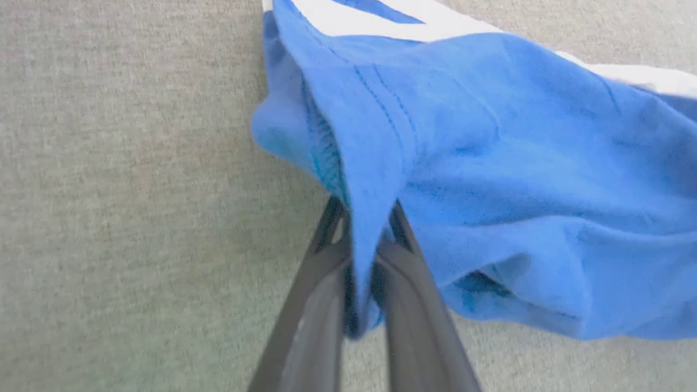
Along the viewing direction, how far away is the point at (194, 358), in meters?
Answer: 0.141
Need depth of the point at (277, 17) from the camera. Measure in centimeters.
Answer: 15.6
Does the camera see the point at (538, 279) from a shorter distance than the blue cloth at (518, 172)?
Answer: yes
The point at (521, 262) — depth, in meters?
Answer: 0.150
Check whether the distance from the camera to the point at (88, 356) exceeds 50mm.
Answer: yes
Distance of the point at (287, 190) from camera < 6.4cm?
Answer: no
